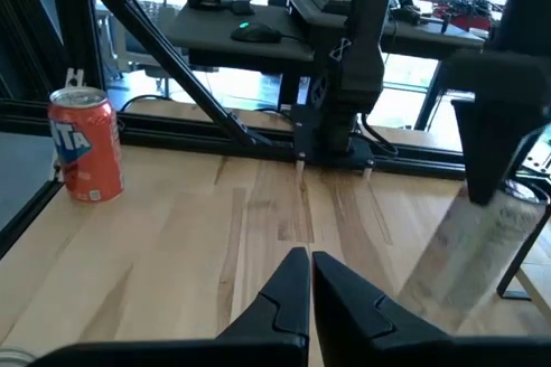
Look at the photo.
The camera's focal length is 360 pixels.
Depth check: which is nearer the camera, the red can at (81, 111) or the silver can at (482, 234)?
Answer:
the silver can
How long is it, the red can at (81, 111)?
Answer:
~13.1 centimeters
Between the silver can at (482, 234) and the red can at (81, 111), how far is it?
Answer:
~38.5 centimeters
